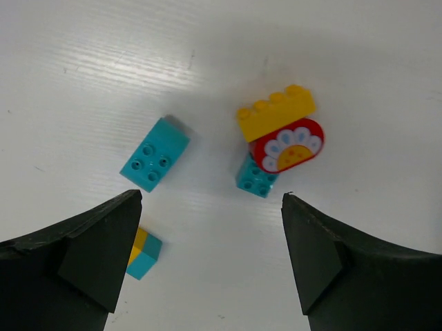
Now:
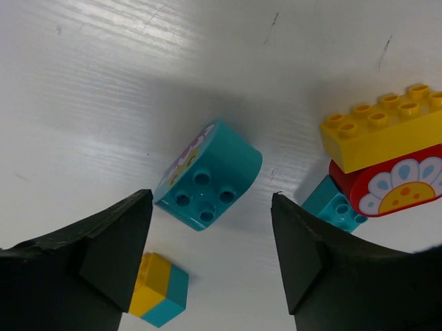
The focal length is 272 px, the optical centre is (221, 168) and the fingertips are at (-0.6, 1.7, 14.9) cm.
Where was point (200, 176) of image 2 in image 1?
[146, 150]
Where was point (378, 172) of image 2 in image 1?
[268, 140]
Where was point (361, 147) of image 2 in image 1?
[252, 124]
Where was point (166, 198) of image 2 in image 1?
[126, 166]
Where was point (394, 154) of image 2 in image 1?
[275, 127]
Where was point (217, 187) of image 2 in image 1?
[157, 157]
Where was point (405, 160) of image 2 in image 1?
[283, 130]
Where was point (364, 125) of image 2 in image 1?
[252, 109]
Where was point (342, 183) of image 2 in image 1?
[252, 153]
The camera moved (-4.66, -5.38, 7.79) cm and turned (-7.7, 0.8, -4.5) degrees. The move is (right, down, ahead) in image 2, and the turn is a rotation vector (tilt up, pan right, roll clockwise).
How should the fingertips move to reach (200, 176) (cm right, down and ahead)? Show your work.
Same point in image 1: (146, 150)
Lens distortion: small
Corrected for the turn = (146, 150) rotated by (7.7, -0.8, 4.5) degrees = (144, 106)
Disparity in y = 106 − 176 = -70 px
Pixels from centre = 106 − 168 = -62 px
Depth = (focal length × move down − pixels from centre × move ahead) / disparity = (272 × (-5.38) − (-62) × 7.79) / (-70) = (-1463.36 − (-482.98)) / (-70) = -980.38 / (-70) = 14.0 cm
Right of the camera = (x − centre x) × depth / focal length = (200 − 221) × 14.0 / 272 = -1.1 cm
Down from the camera = (y − centre y) × depth / focal length = (176 − 168) × 14.0 / 272 = 0.4 cm
From the fingertips = (right, down, depth) − fingertips = (-1.1, 0.4, 14.0) − (-0.6, 1.7, 14.9) = (-0.5, -1.3, -0.9) cm
If I closed now, would that point be between the fingertips? maybe
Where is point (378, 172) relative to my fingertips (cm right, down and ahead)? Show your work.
Same point in image 1: (268, 140)
Lens distortion: small
Corrected for the turn = (268, 140) rotated by (7.7, -0.8, 4.5) degrees = (269, 106)
Disparity in x = 269 − 378 = -109 px
Pixels from centre = 269 − 221 = 48 px
Depth = (focal length × move right − pixels from centre × move ahead) / disparity = (272 × (-4.66) − 48 × 7.79) / (-109) = (-1267.52 − 373.92) / (-109) = -1641.44 / (-109) = 15.1 cm
Right of the camera ≈ 8.9 cm
Down from the camera ≈ 0.3 cm
From the fingertips = (right, down, depth) − fingertips = (8.9, 0.3, 15.1) − (-0.6, 1.7, 14.9) = (9.5, -1.4, 0.2) cm
If I closed now, would that point be between the fingertips? no
